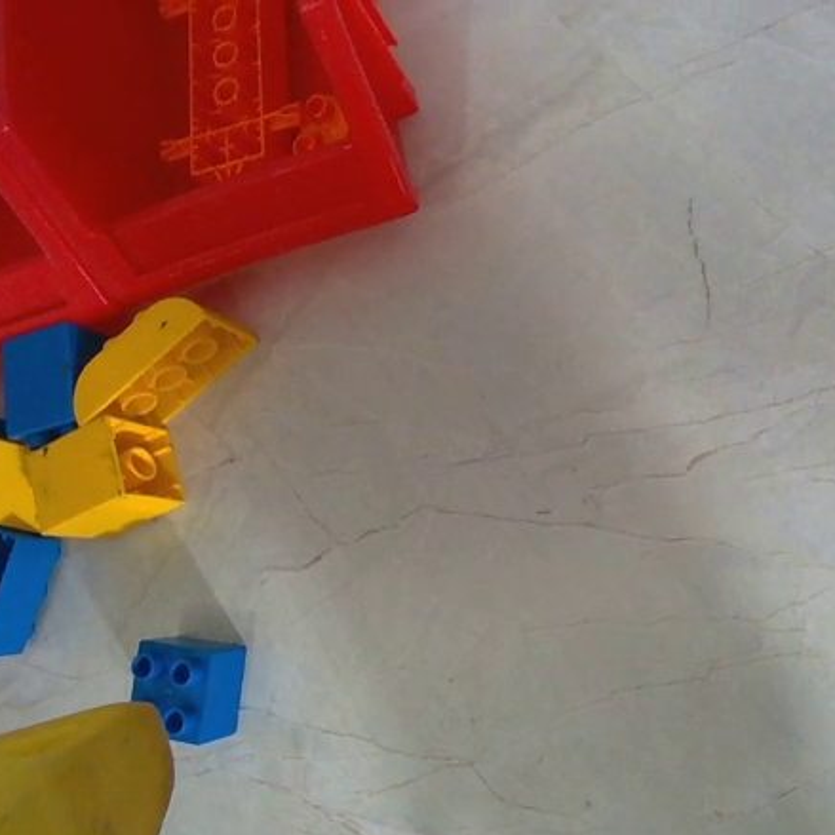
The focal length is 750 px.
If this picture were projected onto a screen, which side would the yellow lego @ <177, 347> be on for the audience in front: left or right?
left
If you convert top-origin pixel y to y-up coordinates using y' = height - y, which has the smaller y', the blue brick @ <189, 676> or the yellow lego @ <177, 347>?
the blue brick
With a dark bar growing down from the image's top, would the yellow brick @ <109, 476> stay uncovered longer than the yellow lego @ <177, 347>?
yes
